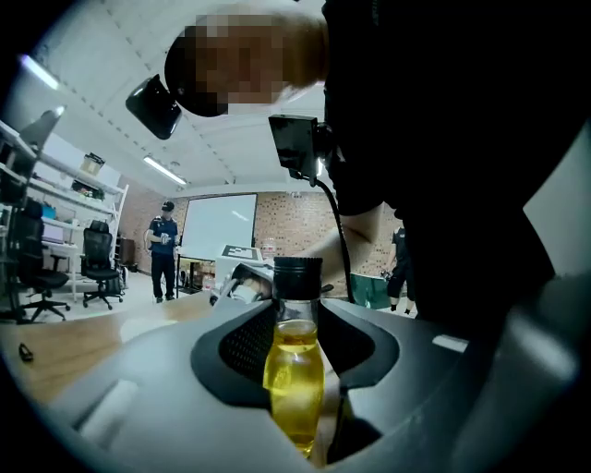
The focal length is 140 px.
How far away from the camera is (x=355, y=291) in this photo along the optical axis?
2350mm

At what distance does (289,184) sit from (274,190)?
39.4 centimetres

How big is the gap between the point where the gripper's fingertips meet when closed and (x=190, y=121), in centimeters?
292.4

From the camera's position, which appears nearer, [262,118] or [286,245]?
[262,118]

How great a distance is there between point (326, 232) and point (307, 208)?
27.84 inches

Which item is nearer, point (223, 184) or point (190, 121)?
point (190, 121)

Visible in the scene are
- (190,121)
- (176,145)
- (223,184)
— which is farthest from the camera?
(223,184)

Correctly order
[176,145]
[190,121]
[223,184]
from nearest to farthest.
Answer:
[190,121] < [176,145] < [223,184]

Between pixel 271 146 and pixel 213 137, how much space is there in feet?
3.597

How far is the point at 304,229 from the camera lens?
305.3cm

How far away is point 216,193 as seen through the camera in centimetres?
333.7

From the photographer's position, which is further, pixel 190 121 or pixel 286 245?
pixel 286 245

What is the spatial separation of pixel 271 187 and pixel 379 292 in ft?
10.353

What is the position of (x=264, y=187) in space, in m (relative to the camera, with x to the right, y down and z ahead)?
(-0.762, -1.126, 3.299)

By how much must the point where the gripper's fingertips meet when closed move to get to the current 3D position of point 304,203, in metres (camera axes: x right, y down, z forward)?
(0.196, -0.750, 3.081)

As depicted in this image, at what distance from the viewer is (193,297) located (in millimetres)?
461

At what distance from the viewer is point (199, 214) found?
1723 millimetres

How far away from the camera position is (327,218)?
10.170 ft

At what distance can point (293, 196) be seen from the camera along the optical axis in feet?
10.628

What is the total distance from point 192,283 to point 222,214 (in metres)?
2.209

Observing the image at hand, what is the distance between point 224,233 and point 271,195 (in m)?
1.905

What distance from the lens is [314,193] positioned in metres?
3.243

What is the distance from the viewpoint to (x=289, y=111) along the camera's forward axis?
1642 millimetres

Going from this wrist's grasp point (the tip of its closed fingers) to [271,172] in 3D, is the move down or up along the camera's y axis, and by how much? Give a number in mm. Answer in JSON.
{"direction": "up", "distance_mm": 1564}

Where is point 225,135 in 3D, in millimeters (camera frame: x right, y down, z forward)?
(-1231, -1740, 2014)

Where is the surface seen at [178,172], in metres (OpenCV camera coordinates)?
(-3.093, -1.627, 2.878)

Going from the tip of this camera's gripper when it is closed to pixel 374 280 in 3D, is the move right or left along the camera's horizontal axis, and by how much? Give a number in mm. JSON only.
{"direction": "right", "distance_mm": 1275}
